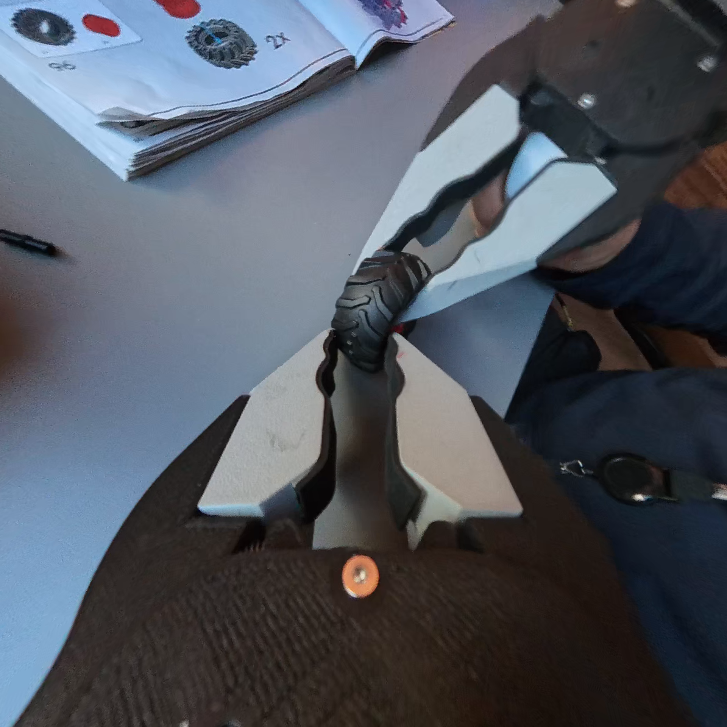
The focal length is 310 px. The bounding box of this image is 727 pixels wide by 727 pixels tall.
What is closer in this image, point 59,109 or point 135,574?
point 135,574

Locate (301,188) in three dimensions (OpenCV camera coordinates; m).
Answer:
(-0.037, -0.106, 0.185)

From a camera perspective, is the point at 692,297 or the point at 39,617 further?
the point at 692,297

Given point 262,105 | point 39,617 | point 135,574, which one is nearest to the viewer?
point 135,574

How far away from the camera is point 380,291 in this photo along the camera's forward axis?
0.408 ft

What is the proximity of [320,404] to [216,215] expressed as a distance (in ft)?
0.42

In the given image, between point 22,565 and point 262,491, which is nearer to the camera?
point 262,491

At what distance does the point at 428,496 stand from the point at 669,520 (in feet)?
0.65

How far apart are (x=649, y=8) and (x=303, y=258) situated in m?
0.17

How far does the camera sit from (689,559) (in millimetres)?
160

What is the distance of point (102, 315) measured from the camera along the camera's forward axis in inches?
4.97

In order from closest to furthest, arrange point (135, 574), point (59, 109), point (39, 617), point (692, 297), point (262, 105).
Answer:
point (135, 574) < point (39, 617) < point (59, 109) < point (262, 105) < point (692, 297)

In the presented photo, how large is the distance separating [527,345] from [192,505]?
22.4 centimetres

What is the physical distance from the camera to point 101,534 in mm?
107

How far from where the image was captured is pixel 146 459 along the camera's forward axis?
118 millimetres

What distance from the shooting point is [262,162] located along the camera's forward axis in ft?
0.59

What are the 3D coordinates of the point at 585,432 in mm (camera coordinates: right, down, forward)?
(166, 52, 228)

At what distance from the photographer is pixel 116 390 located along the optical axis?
12.1 centimetres

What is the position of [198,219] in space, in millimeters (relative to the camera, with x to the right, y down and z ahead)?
(-83, -73, 154)

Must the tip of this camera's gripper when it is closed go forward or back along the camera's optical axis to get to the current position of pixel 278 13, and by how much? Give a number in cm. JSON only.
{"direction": "forward", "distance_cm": 5.0}

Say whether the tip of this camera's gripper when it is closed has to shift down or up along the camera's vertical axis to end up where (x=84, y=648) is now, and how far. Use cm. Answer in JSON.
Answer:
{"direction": "down", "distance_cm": 5.7}

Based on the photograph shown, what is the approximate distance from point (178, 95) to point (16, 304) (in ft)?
0.42

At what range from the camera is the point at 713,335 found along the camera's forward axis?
270 mm

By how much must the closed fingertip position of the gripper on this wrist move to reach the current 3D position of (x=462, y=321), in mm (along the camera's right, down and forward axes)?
(67, -13, 51)

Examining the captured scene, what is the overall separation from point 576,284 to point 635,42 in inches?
5.68

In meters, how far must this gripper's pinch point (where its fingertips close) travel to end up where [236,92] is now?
0.16

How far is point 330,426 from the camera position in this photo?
86 millimetres
